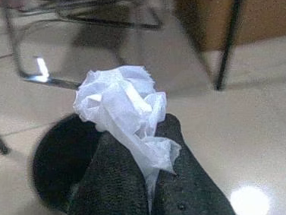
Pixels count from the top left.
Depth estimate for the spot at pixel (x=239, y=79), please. 40.1 inches or so.
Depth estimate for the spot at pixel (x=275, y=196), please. 31.5 inches or so.
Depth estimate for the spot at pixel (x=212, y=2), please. 36.9 inches or so.
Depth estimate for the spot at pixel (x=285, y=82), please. 39.5 inches or so.
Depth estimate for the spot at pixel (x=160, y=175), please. 2.6 inches or so.
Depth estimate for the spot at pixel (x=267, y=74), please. 40.4 inches or so.
